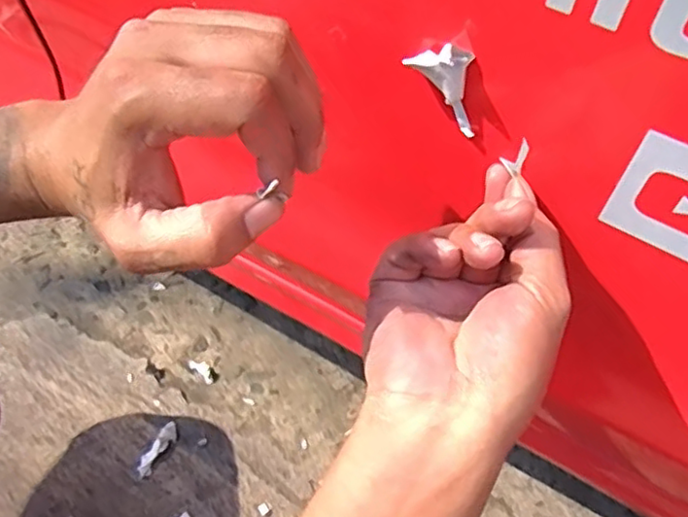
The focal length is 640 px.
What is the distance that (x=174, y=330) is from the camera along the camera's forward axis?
0.784 meters

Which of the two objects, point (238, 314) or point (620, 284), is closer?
point (620, 284)

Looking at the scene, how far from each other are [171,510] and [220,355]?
183 mm

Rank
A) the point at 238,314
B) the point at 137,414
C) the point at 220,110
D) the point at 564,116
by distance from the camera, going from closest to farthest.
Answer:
the point at 220,110, the point at 564,116, the point at 137,414, the point at 238,314

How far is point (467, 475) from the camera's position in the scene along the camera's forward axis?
0.231 metres

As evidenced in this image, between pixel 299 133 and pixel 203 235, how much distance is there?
0.049 metres

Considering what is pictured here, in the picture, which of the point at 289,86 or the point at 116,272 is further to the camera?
the point at 116,272

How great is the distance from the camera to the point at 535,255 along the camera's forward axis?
0.262m

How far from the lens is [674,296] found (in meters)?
0.289

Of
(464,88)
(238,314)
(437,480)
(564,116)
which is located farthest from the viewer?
(238,314)

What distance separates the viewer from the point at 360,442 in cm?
24.1

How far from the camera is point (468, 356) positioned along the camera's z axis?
24.3 centimetres

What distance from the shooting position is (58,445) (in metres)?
0.682

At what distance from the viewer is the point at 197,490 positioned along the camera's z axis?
2.191 ft

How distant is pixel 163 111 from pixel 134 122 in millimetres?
11

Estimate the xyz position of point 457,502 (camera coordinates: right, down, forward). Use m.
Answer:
(0.040, 0.087, 0.231)

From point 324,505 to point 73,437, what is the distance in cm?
53.3

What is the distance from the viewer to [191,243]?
0.214 m

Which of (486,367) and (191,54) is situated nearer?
(191,54)

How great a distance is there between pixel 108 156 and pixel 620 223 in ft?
0.668

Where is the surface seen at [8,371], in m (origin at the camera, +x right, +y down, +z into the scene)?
(-0.378, 0.127, 0.723)

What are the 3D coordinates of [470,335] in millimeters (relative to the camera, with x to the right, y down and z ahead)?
(49, 30, 249)

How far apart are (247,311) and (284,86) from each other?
62.1 cm
